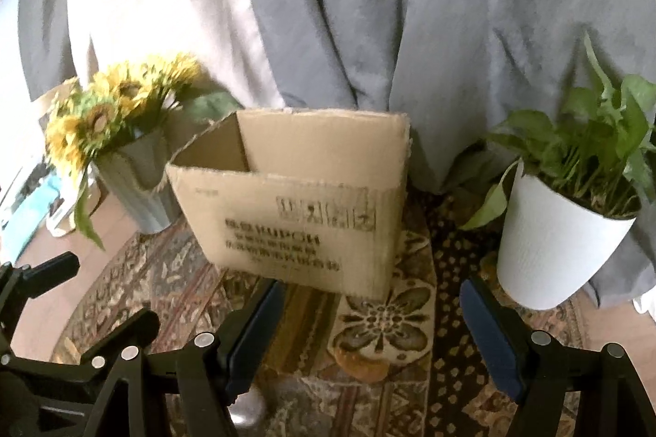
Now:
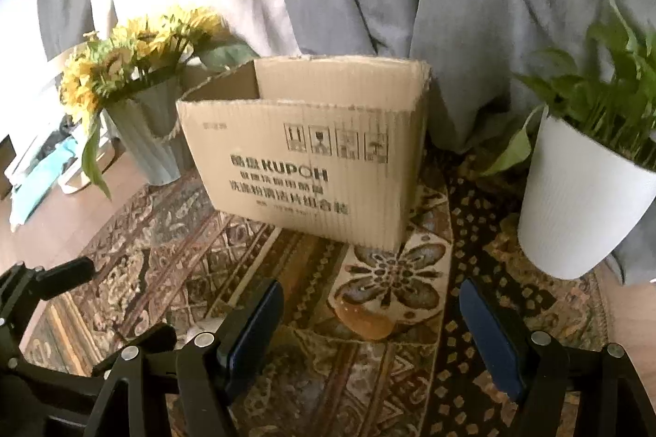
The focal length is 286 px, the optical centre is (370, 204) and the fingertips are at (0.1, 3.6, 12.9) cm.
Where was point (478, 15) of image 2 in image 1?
[456, 69]
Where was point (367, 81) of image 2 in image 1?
[349, 134]
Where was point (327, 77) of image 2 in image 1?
[310, 131]
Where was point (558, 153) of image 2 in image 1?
[532, 205]
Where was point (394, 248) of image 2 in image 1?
[383, 296]
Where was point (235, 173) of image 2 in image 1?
[229, 234]
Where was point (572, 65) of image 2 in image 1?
[546, 123]
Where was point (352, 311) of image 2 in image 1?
[350, 358]
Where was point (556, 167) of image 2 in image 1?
[531, 216]
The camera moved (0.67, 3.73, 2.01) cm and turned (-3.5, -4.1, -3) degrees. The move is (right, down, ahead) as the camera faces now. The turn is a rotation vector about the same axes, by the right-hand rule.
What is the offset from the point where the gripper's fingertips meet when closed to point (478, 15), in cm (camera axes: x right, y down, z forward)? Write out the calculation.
In image 1: (456, 69)
Lens distortion: too large to triangulate
Estimated depth: about 22.3 cm
Right of the camera: about 10.7 cm
Down from the camera: about -18.8 cm
Offset = (right, down, depth) - fingertips = (10.7, -18.8, 22.3) - (0.1, 3.6, 12.9) = (10.6, -22.4, 9.4) cm
Is that point where the fingertips would close? no
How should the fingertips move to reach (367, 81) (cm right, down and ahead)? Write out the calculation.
In image 1: (349, 134)
Lens distortion: too large to triangulate
Estimated depth: about 30.5 cm
Right of the camera: about -0.3 cm
Down from the camera: about -14.0 cm
Offset = (right, down, depth) - fingertips = (-0.3, -14.0, 30.5) - (0.1, 3.6, 12.9) = (-0.4, -17.6, 17.6) cm
Is that point where the fingertips would close? no
